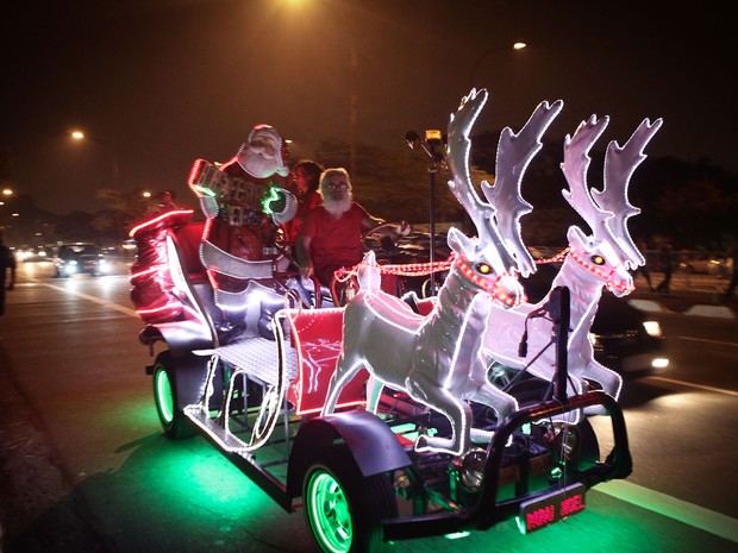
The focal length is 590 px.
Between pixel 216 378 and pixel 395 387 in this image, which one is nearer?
pixel 395 387

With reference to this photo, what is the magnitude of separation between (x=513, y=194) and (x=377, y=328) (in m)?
1.19

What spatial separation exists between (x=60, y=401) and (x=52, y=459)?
6.88 ft

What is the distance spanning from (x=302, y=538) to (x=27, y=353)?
824 cm

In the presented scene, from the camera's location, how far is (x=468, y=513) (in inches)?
107

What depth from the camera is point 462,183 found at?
285 centimetres

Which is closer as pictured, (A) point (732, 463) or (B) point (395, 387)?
(B) point (395, 387)

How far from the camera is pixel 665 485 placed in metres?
4.45

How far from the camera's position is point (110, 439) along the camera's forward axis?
564 centimetres

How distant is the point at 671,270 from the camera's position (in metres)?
18.3

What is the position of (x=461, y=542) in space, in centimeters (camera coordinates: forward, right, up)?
(358, 56, -162)

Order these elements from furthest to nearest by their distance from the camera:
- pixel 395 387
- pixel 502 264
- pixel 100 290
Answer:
1. pixel 100 290
2. pixel 395 387
3. pixel 502 264

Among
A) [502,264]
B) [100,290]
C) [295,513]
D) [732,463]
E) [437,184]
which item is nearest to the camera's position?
[502,264]

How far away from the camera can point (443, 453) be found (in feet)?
11.1

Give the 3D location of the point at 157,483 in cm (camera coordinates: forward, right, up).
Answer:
(456, -163, -160)

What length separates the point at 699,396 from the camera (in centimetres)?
694

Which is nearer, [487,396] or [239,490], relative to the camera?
[487,396]

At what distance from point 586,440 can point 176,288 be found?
368 cm

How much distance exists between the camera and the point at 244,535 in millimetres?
3727

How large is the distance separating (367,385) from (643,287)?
63.1ft

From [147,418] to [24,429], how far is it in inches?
45.9

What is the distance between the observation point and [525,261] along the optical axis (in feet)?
9.33

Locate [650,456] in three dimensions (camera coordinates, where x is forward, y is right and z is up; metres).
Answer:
(5.08, 2.43, -1.55)
